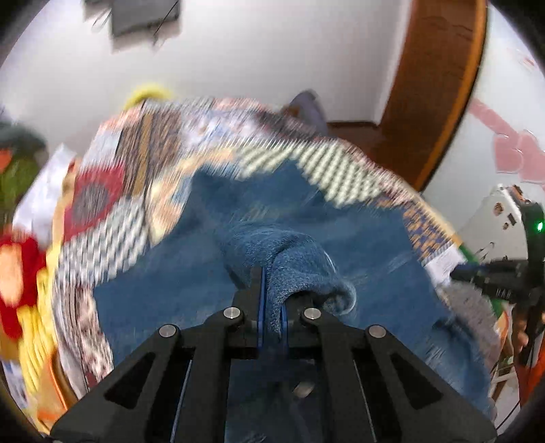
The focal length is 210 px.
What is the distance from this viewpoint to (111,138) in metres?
0.428

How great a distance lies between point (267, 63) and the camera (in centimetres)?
115.8

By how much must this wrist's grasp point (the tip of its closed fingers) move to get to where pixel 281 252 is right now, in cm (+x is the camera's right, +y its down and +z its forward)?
(0.7, -1.1, 2.0)

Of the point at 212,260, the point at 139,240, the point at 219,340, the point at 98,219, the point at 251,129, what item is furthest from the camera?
the point at 251,129

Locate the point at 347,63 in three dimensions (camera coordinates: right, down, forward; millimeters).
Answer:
(638, -1324, 1337)

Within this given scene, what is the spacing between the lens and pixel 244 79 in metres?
1.196

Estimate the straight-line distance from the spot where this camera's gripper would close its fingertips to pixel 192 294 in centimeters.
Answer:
14.6

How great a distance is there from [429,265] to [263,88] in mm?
1489

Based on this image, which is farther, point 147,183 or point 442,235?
point 147,183

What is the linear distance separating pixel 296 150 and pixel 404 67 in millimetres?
1974

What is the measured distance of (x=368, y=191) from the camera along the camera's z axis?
1.284ft

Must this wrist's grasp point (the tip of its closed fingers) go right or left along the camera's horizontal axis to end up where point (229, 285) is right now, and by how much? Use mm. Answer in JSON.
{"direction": "left", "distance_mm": 51}

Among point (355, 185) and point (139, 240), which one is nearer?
point (139, 240)

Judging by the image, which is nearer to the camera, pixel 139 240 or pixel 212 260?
pixel 212 260

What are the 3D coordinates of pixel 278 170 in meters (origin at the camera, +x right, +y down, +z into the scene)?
(0.009, -0.080, 0.337)

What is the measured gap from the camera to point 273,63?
46.17 inches

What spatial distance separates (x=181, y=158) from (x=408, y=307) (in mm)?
481

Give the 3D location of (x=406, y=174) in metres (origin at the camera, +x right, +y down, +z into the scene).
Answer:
(1.105, -0.373, 1.453)

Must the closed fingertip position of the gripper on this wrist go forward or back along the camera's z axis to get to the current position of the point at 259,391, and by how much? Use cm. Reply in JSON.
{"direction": "forward", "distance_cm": 3.4}

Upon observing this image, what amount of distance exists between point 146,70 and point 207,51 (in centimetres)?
39.6

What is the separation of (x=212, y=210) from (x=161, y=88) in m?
1.261

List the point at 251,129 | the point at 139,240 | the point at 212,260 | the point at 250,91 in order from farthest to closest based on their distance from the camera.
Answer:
the point at 250,91 → the point at 251,129 → the point at 139,240 → the point at 212,260

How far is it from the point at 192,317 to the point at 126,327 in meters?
0.101

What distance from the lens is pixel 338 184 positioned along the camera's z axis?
1.328ft

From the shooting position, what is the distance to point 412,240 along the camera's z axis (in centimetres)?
31.8

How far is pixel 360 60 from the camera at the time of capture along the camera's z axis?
1334 mm

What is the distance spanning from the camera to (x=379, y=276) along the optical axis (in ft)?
0.823
